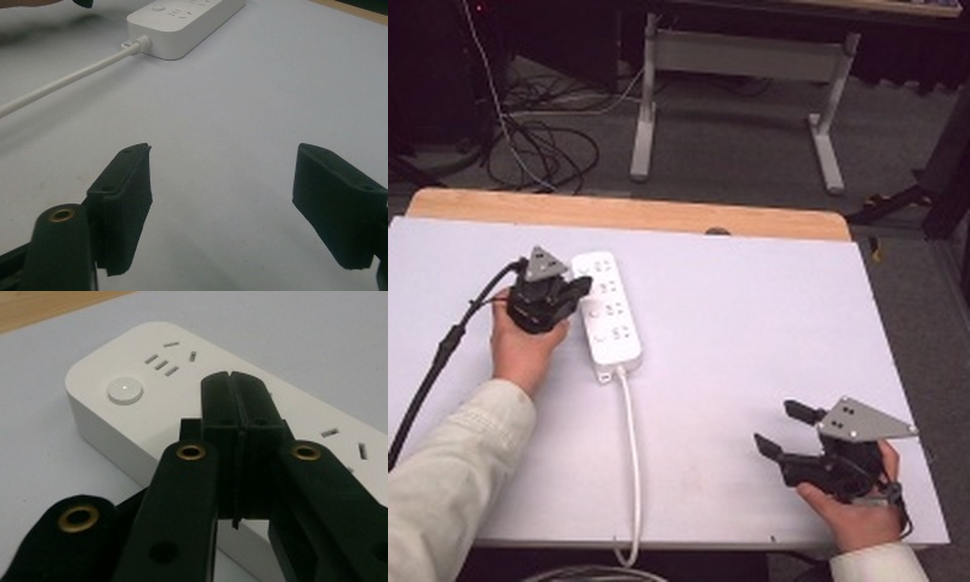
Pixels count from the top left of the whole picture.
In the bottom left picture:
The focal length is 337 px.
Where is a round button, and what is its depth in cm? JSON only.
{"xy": [124, 390], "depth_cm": 14.1}
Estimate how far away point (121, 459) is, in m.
0.146
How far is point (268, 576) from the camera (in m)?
0.120
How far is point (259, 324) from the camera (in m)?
0.241
